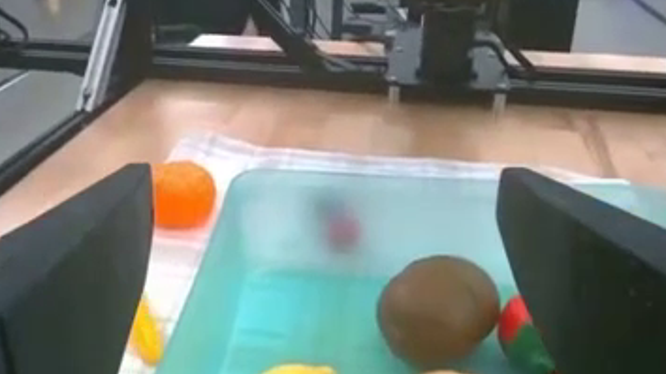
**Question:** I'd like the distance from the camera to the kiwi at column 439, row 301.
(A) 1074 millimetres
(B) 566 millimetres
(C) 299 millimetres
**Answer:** (C)

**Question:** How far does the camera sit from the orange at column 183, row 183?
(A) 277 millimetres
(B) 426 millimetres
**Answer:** (B)

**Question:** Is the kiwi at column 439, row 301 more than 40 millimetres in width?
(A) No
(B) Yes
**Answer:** (B)

